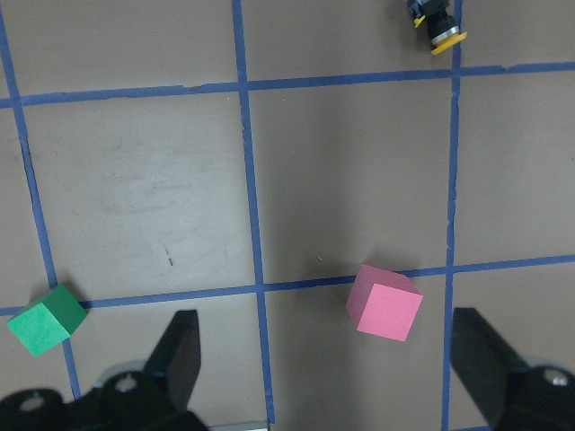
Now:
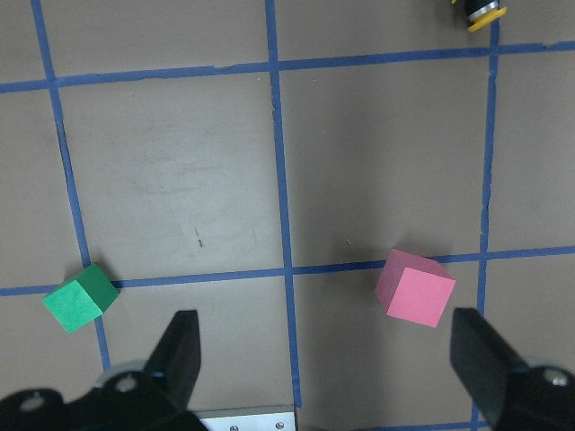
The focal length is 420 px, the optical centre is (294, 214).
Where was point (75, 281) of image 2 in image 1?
[40, 303]
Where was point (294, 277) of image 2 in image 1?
[266, 293]
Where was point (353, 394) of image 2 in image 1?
[326, 408]
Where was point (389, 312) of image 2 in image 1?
[359, 327]
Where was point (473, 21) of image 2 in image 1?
[435, 44]
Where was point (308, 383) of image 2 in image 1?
[281, 399]
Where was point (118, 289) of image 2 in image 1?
[86, 310]
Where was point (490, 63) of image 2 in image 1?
[453, 84]
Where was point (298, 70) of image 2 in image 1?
[267, 90]
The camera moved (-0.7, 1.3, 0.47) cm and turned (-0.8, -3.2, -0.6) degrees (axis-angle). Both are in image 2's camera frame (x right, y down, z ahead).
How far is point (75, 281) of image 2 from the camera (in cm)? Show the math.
In image 1: (40, 303)
Lens distortion: small
With the camera's turn undone = (40, 303) rotated by (0.8, 3.2, 0.6) degrees = (71, 292)
Shift in y = 292 − 281 = 11 px
Pixels from centre = 292 − 214 = 78 px
Depth = (focal length × move down − pixels from centre × move ahead) ÷ shift = (420 × 1.3 − 78 × 0.47) ÷ 11 = (546 − 36.66) ÷ 11 = 509.34 ÷ 11 = 46.3 cm
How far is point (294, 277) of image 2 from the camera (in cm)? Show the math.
In image 1: (266, 293)
Lens distortion: small
With the camera's turn undone = (266, 293) rotated by (0.8, 3.2, 0.6) degrees = (289, 287)
Shift in y = 287 − 277 = 10 px
Pixels from centre = 287 − 214 = 73 px
Depth = (focal length × move down − pixels from centre × move ahead) ÷ shift = (420 × 1.3 − 73 × 0.47) ÷ 10 = (546 − 34.31) ÷ 10 = 511.69 ÷ 10 = 51.2 cm
